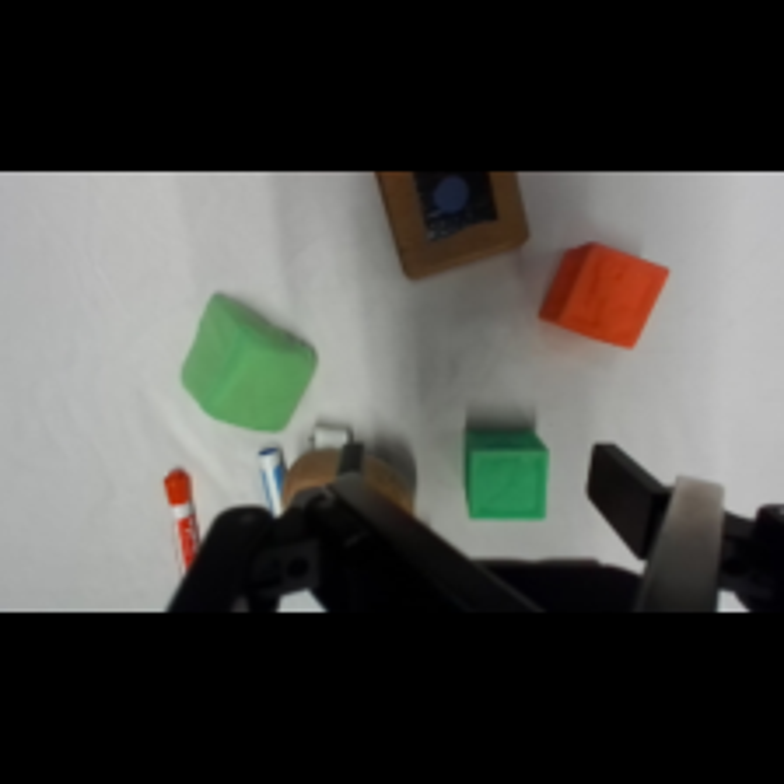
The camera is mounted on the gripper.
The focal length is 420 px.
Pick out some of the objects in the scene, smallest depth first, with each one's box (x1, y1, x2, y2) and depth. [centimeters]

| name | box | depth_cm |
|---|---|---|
| red cube | [539, 245, 668, 350] | 27.6 |
| brown wooden box | [378, 172, 528, 280] | 28.4 |
| green cube | [466, 430, 550, 522] | 30.5 |
| brown cylindrical object | [284, 448, 413, 514] | 30.6 |
| green cube | [182, 294, 318, 430] | 31.1 |
| small white object | [312, 427, 354, 452] | 33.7 |
| blue marker | [259, 448, 287, 518] | 35.5 |
| red marker | [164, 469, 200, 574] | 36.9 |

